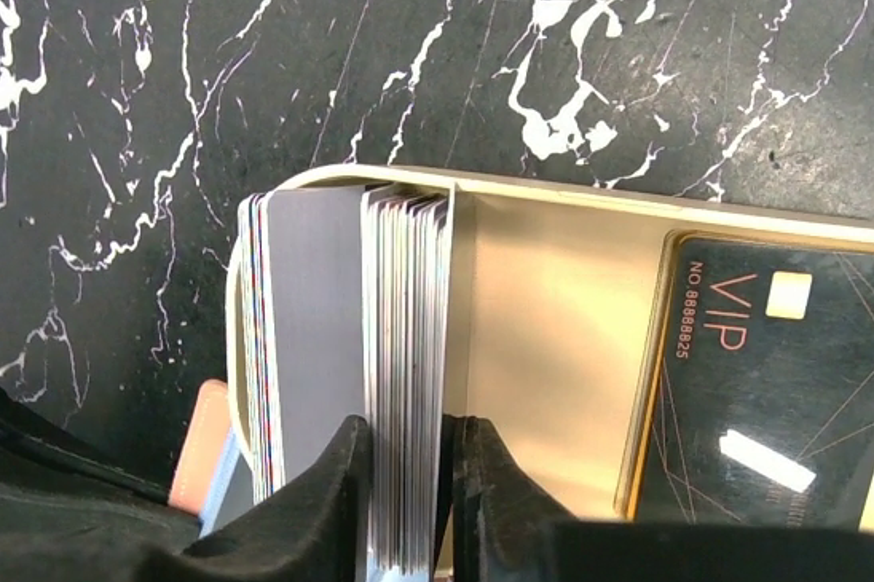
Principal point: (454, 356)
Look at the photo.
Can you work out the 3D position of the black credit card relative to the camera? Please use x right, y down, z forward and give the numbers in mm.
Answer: 83, -4, 154
